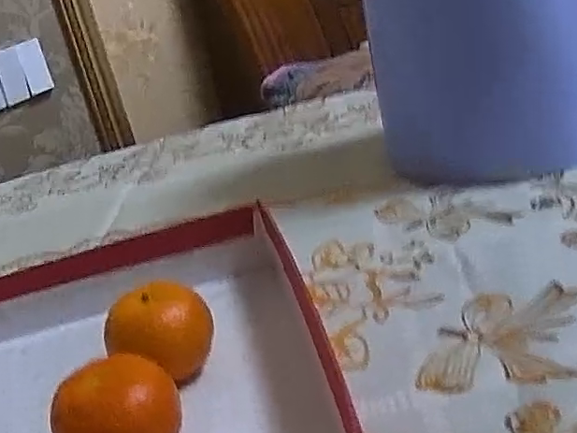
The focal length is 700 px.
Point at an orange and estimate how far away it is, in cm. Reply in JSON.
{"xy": [116, 414], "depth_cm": 21.7}
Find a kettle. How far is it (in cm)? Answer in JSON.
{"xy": [490, 38], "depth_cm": 34.1}
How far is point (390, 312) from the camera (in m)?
0.28
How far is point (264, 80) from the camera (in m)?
1.19
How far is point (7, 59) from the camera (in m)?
1.01
